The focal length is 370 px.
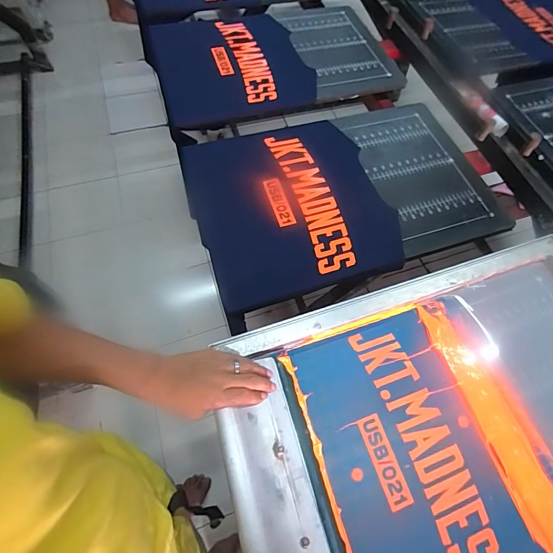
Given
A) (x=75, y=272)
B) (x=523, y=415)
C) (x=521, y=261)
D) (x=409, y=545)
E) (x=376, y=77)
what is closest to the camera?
(x=409, y=545)

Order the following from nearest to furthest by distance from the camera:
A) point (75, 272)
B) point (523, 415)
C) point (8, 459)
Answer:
point (8, 459)
point (523, 415)
point (75, 272)

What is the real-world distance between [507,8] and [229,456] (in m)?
1.466

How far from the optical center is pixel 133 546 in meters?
0.338

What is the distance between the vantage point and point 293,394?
54.5 centimetres

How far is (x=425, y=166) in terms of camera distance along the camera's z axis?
30.17 inches

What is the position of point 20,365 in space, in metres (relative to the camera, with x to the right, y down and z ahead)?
(-0.267, 0.093, 0.426)

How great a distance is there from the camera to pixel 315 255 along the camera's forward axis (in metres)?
0.661

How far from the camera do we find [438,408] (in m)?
0.536

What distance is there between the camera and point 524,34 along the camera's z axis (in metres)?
1.009

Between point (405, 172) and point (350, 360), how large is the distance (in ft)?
1.425

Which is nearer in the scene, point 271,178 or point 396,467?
point 396,467

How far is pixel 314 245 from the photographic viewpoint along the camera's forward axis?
0.671 meters

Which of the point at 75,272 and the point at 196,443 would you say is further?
the point at 75,272

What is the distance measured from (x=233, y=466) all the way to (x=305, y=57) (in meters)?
0.956

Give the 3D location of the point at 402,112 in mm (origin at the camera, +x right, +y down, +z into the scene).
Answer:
(309, -400, 841)

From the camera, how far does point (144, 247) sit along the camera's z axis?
1.657 m

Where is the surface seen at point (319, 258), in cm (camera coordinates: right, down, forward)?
(8.2, -3.5, 65.9)

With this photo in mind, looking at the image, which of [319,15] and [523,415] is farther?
[319,15]

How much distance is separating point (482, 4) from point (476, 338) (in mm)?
1146

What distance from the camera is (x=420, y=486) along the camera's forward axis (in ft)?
1.621

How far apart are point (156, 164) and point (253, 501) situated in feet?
5.298

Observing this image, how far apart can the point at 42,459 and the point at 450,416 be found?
1.623 ft
